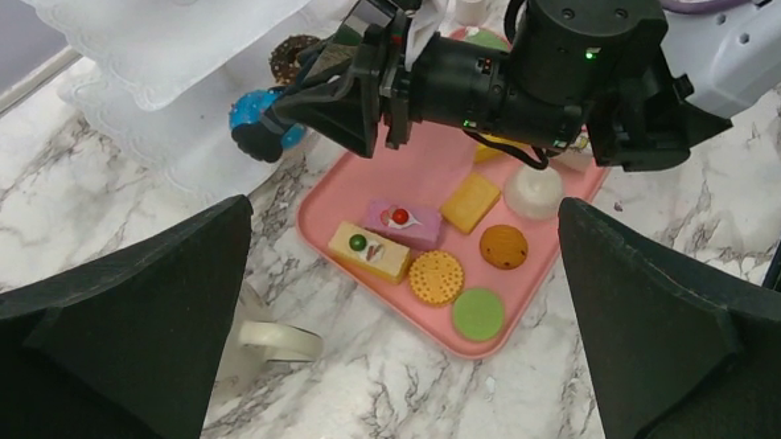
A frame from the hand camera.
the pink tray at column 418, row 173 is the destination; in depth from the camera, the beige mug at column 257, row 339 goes farther
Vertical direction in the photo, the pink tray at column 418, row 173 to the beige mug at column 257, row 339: down.
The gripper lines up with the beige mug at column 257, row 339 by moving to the left.
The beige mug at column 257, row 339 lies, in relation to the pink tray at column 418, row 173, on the left side of it in the image.
